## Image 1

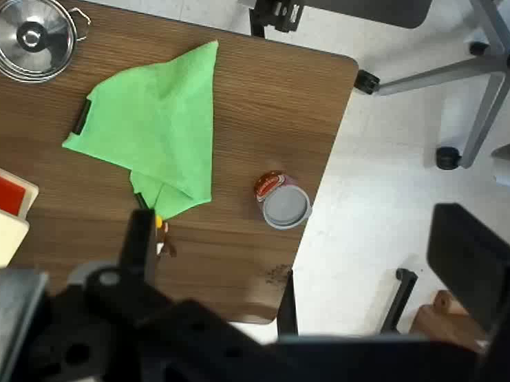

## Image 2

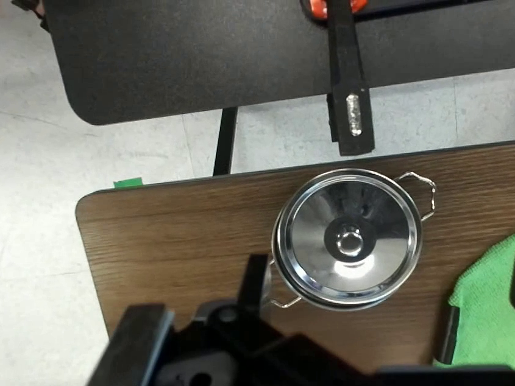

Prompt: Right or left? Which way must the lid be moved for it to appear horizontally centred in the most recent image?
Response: Left

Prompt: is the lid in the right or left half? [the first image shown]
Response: Left

